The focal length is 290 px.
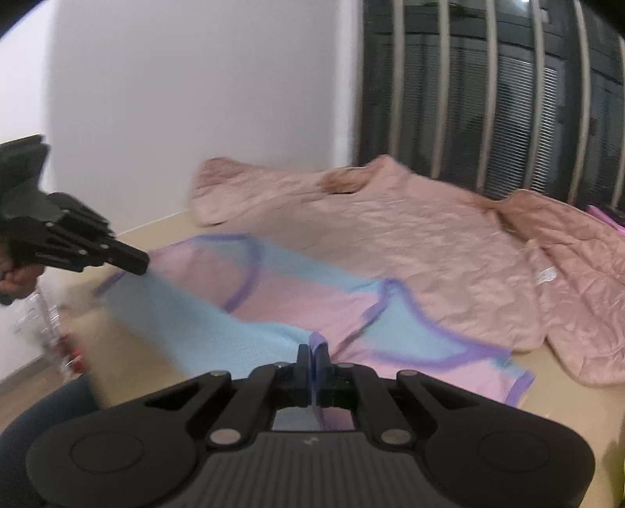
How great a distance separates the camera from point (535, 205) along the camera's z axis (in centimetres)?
43.7

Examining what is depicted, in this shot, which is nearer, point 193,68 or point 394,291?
point 394,291

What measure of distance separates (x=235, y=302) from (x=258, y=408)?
258 mm

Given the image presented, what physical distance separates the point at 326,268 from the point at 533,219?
18.11 inches

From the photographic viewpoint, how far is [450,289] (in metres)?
0.339

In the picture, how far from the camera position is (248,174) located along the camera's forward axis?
70.0 cm

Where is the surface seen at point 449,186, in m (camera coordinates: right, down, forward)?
(0.360, -0.252, 0.670)

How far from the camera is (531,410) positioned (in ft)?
0.612

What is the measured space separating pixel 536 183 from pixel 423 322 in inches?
24.66

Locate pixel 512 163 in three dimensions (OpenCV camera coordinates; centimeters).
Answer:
(52.6, -31.3, 58.4)

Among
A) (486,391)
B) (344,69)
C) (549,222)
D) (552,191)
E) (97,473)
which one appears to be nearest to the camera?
(97,473)

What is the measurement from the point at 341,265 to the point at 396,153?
55.5 centimetres

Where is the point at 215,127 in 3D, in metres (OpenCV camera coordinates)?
(-0.226, -0.364, 0.585)

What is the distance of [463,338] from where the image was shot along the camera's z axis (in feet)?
0.853

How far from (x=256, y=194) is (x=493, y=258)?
0.530 metres

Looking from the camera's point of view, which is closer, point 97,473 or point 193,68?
point 97,473

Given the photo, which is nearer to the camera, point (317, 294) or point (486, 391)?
point (486, 391)

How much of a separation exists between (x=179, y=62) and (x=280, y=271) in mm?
515

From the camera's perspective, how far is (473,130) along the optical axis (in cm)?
62.3

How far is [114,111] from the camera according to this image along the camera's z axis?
0.384 m

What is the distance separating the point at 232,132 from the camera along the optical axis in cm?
62.8

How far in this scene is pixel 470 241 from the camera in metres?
0.473

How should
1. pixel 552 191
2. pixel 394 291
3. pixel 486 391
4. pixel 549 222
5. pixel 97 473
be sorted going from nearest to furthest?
pixel 97 473, pixel 486 391, pixel 394 291, pixel 549 222, pixel 552 191
